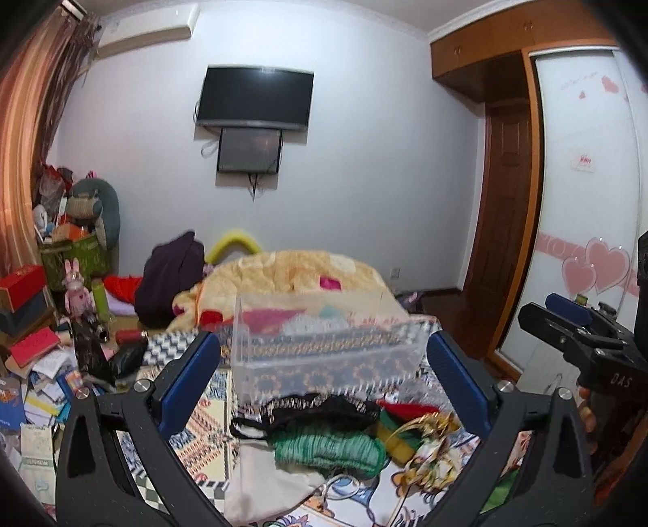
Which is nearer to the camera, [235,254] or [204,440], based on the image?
[204,440]

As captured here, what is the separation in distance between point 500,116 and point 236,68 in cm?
229.2

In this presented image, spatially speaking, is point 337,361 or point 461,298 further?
point 461,298

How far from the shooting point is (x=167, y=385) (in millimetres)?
65

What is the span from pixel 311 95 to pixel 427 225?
141.1cm

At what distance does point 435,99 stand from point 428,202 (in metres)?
0.970

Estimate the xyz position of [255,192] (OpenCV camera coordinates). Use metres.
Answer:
(-0.452, -0.452, 1.550)

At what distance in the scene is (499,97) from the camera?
1474 mm

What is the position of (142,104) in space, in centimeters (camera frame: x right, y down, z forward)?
(-123.9, -107.1, 109.7)

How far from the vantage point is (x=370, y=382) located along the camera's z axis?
0.301 meters

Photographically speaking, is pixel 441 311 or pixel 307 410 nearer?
pixel 307 410

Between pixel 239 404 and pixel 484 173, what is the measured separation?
261.1 cm

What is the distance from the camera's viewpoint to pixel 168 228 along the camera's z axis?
1.434 m

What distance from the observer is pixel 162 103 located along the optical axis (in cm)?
115.1

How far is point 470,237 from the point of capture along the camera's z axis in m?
2.202

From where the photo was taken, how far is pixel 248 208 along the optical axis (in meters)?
1.569

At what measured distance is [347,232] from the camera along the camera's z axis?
182.4 centimetres

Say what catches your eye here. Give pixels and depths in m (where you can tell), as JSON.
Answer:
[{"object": "clear plastic box", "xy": [324, 336]}, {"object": "TV", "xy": [254, 99], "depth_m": 1.284}, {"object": "white cloth", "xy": [267, 487]}, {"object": "gold floral scarf", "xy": [429, 453], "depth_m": 0.164}, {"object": "dark garment", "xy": [170, 279], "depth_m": 0.769}, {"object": "yellow quilt", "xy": [292, 271], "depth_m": 0.918}]
